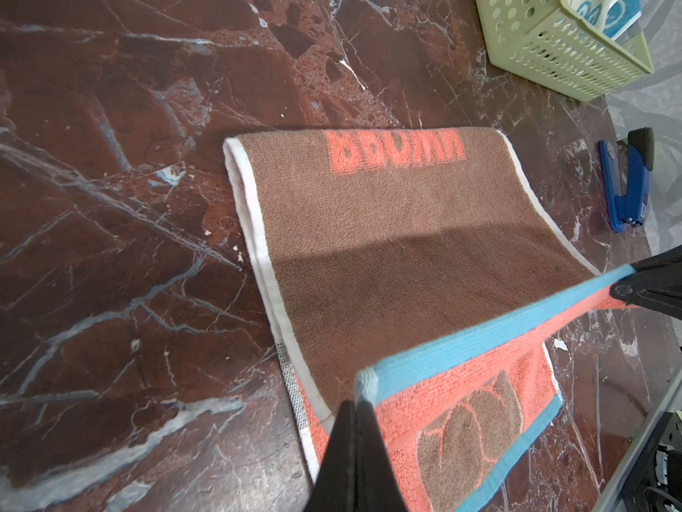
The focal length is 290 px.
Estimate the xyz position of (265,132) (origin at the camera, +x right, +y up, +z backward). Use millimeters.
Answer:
(-46, 72, -181)

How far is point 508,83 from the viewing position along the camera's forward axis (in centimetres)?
34.8

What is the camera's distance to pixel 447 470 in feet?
0.653

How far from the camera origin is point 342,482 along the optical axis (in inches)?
2.48

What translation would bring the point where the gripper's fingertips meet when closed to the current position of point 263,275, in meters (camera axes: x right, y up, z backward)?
(-0.048, 0.040, -0.070)

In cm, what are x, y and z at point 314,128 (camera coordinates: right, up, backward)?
(-1.8, 8.3, -20.1)

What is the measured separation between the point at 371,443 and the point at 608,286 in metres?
0.222

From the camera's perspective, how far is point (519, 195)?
29.4 cm

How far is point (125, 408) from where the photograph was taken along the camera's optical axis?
13.2cm

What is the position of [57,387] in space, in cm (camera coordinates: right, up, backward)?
(-11.4, -5.0, -12.3)

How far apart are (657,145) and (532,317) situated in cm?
66.2

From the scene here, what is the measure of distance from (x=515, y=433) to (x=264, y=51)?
0.339 metres

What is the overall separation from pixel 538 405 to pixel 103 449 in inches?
12.60

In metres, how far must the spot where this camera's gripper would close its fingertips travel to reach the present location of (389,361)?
0.021

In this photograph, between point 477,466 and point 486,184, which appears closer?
point 477,466

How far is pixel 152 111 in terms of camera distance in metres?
0.157

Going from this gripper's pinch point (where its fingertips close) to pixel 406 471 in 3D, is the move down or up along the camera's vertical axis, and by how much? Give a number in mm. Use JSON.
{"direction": "down", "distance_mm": 77}

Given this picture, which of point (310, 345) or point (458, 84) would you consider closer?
point (310, 345)

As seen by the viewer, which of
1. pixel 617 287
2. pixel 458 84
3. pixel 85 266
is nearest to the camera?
pixel 85 266

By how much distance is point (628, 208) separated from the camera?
412mm

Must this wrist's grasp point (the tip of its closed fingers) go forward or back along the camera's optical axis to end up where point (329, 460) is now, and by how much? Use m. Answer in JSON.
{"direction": "back", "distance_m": 0.025}

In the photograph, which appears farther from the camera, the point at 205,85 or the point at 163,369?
the point at 205,85

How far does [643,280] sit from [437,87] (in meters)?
0.224

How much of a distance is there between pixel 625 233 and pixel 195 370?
63.7 centimetres

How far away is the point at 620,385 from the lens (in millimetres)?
353

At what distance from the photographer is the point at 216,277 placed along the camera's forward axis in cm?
15.7

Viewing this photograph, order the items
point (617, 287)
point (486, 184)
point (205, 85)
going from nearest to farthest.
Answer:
point (205, 85), point (617, 287), point (486, 184)
